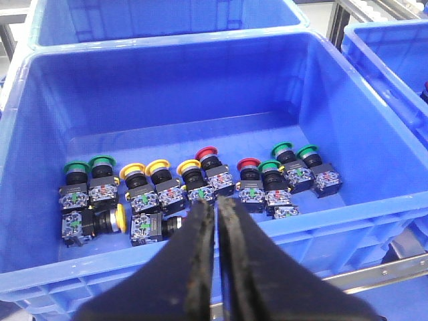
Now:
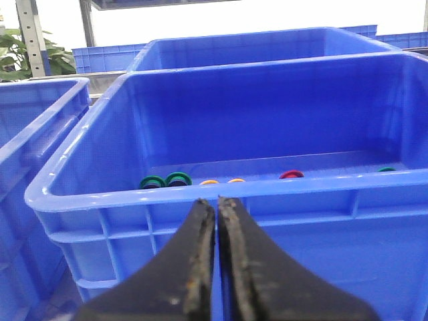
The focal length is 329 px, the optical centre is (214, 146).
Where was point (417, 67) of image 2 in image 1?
[317, 51]
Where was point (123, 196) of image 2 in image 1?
[58, 270]
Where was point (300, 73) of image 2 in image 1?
[216, 50]
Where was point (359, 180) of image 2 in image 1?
hidden
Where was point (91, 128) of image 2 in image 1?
[7, 162]
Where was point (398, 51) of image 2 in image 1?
[306, 26]
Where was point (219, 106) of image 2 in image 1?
[137, 82]
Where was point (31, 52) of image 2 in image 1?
out of view
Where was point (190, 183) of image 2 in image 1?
[113, 163]
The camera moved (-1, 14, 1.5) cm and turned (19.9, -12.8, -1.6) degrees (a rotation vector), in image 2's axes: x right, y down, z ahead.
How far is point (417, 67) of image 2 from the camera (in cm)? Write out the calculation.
Same point in image 1: (317, 51)
Lens distortion: small
With the camera's turn undone = (317, 51) rotated by (-19.9, 12.8, 1.6) degrees = (401, 169)
Disparity in y = 169 − 67 = 102 px
Pixels from centre = 169 − 146 = 23 px
Depth = (focal length × move down − pixels from centre × move ahead) / disparity = (329 × 14 − 23 × 1.5) / 102 = (4606 − 34.5) / 102 = 4571.5 / 102 = 44.8 cm
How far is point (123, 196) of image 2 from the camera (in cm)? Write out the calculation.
Same point in image 1: (58, 270)
Lens distortion: small
With the camera's turn undone = (58, 270) rotated by (-19.9, 12.8, 1.6) degrees = (113, 403)
Disparity in y = 403 − 196 = 207 px
Pixels from centre = 403 − 146 = 257 px
Depth = (focal length × move down − pixels from centre × move ahead) / disparity = (329 × 14 − 257 × 1.5) / 207 = (4606 − 385.5) / 207 = 4220.5 / 207 = 20.4 cm
